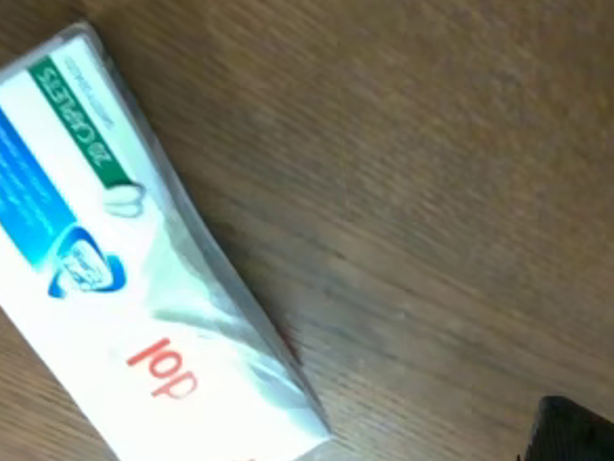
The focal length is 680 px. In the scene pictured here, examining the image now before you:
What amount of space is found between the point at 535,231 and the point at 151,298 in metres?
0.120

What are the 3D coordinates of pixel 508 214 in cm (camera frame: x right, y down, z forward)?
(5.7, -0.5, 20.9)

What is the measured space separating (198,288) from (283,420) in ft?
0.147

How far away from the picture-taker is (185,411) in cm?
16.3

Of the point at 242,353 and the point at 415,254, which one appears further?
the point at 415,254

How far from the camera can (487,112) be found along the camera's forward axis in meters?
0.196

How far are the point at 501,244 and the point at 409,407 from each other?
5.8cm

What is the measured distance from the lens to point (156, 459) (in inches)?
6.57

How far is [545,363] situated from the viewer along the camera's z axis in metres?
0.231

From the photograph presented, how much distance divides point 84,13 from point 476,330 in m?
0.147

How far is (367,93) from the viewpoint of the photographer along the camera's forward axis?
0.604 feet

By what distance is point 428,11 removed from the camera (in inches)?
7.14

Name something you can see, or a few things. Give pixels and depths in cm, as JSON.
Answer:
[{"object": "tube", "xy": [141, 350], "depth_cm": 15.4}]

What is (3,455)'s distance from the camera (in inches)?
7.50

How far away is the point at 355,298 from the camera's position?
20.4 cm

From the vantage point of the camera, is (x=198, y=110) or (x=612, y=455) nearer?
(x=612, y=455)

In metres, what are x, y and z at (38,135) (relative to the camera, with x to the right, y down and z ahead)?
(-0.055, -0.020, 0.133)

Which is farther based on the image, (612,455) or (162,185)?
(162,185)
